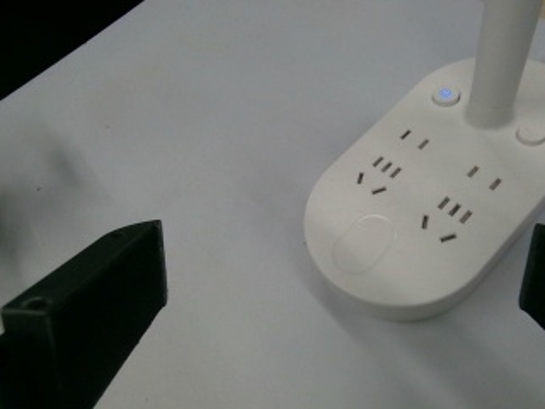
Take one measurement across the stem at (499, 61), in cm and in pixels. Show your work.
True span: about 2.2 cm
Edges: (476, 58), (523, 66)
Span in pixels = sqrt((523 - 476)^2 + (66 - 58)^2) = 48 px
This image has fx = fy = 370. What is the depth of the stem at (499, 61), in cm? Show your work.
Depth = focal length * true span / span in pixels = 370 * 2.2 / 48 = 17.0 cm
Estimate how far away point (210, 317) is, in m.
0.224
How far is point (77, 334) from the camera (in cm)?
6.2
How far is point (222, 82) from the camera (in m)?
0.333
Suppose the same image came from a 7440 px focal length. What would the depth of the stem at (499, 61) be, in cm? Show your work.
Depth = focal length * true span / span in pixels = 7440 * 2.2 / 48 = 341.0 cm
